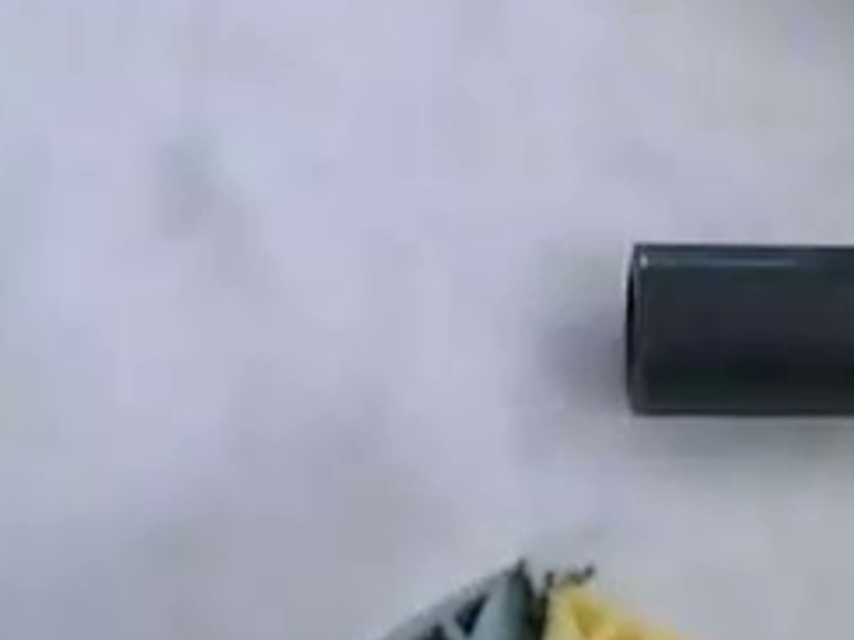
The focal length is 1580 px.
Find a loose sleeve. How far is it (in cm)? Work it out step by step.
Position in the image: (799, 330)
Edges: (800, 419), (802, 248)
Apparent size = √((802 − 800)² + (419 − 248)²) = 171 px
Actual size ≈ 1.7 cm
Distance = focal length × actual size / apparent size = 1580 × 1.7 / 171 = 15.7 cm
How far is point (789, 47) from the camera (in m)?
0.19
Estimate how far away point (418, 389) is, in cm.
16.6
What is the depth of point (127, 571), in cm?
15.7
